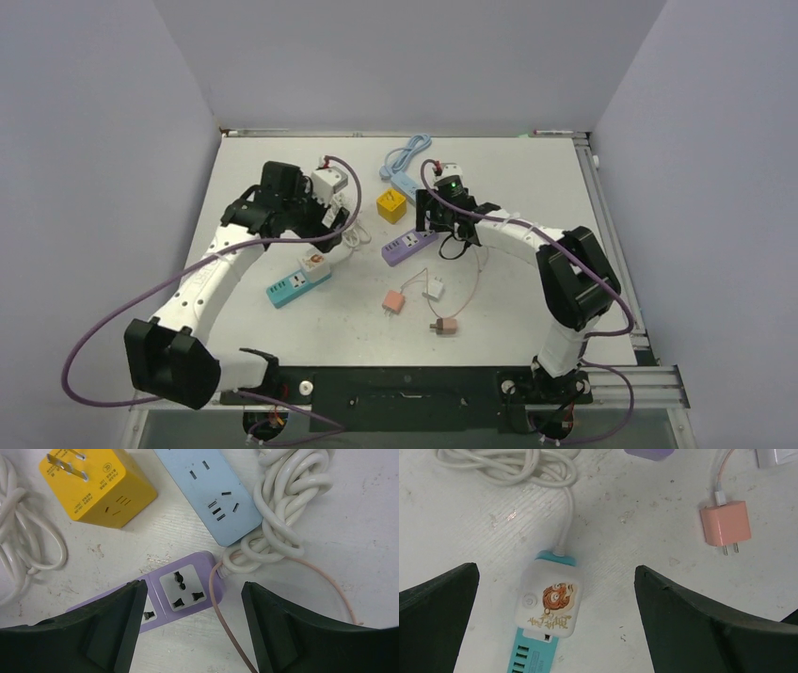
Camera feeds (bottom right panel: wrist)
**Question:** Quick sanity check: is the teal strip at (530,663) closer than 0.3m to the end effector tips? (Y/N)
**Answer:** Y

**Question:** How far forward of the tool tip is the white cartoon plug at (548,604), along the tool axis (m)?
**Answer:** about 0.023m

